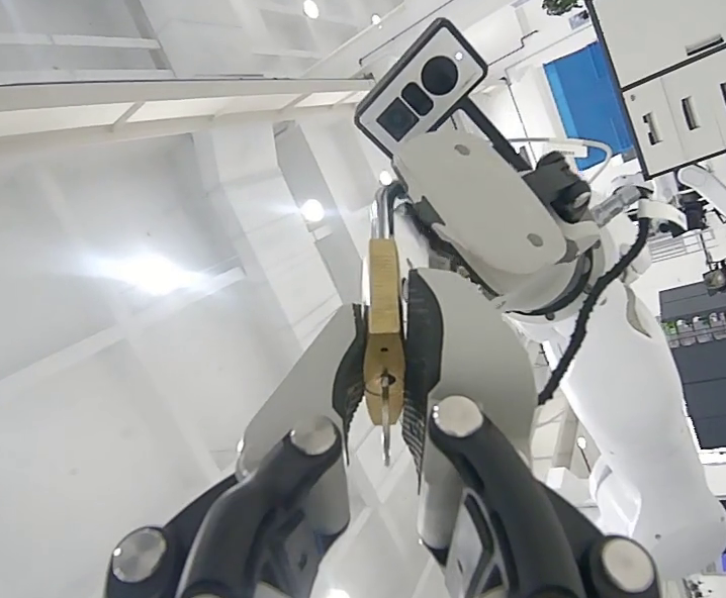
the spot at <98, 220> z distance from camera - 3.55 metres.
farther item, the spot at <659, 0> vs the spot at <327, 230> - The spot at <327, 230>.
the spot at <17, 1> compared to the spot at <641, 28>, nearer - The spot at <641, 28>.
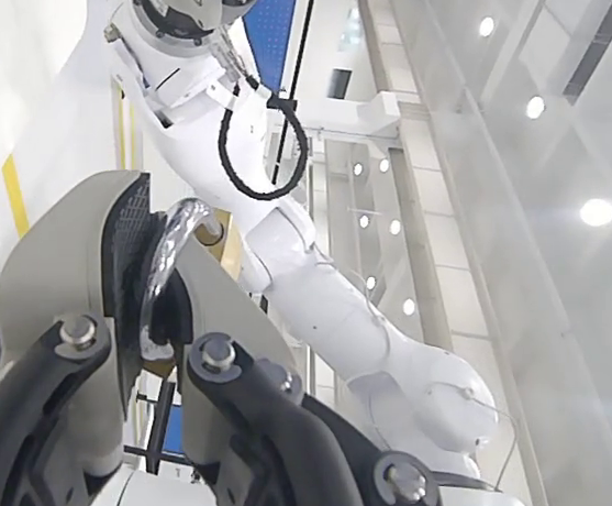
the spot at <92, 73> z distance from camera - 2.81 metres.
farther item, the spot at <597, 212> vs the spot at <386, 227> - The spot at <386, 227>.
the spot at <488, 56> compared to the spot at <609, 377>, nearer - The spot at <609, 377>.
